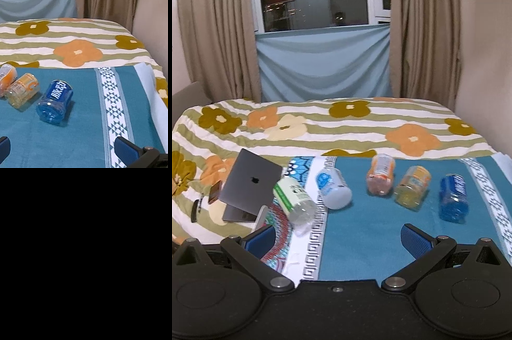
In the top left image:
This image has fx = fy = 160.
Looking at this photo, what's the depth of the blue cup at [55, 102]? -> Roughly 0.337m.
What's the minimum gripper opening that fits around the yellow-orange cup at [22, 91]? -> Roughly 0.058m.
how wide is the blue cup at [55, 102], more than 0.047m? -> Yep.
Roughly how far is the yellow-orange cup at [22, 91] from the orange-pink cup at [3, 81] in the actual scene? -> Roughly 0.072m.
